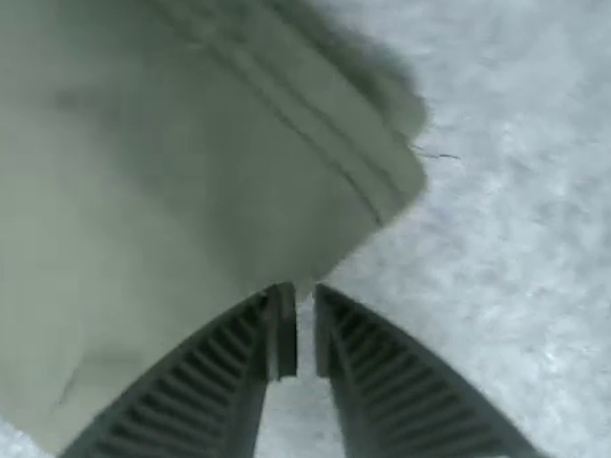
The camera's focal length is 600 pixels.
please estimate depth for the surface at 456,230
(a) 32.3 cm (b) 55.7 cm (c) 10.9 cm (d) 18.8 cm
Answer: d
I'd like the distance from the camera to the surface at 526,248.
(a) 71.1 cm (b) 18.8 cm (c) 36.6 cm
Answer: b
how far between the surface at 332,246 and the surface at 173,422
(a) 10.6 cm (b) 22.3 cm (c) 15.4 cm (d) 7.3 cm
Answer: a
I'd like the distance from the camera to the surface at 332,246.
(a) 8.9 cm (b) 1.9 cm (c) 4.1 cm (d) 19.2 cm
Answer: d
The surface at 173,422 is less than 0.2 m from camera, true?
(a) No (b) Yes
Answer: b
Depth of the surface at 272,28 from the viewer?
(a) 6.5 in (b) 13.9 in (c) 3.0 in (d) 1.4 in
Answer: a
